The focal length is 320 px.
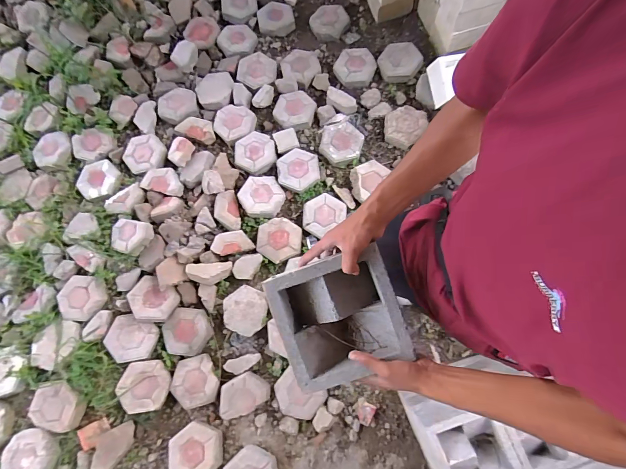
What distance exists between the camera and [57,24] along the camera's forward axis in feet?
5.881

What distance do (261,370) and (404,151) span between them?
1.224 m

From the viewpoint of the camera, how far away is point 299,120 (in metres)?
1.633

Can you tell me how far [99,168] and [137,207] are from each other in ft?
0.960

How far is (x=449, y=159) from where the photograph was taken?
0.465 m

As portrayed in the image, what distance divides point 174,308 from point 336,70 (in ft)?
4.584

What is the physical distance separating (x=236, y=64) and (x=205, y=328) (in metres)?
1.391

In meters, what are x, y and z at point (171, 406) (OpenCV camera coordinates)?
(-0.603, 0.734, 1.384)

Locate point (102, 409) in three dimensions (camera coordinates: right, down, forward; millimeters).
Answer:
(-865, 722, 1334)

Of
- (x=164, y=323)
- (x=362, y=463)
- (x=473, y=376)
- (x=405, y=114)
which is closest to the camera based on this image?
(x=473, y=376)

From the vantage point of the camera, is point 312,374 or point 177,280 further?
point 177,280

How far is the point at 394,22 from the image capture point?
1.842 m

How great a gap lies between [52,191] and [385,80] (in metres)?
1.765

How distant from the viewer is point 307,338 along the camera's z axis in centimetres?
54.4

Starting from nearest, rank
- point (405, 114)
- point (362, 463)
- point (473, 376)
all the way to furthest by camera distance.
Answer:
1. point (473, 376)
2. point (362, 463)
3. point (405, 114)

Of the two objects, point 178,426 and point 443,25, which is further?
point 443,25

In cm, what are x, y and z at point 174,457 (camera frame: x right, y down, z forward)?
(-54.7, 87.9, 127.9)

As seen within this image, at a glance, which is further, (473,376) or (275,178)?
(275,178)

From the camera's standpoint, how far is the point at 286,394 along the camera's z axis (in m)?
1.337

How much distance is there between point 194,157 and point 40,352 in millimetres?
1080

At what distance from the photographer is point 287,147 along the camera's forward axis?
1.586m

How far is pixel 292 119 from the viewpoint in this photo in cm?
162.2

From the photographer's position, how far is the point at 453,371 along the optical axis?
0.488 meters
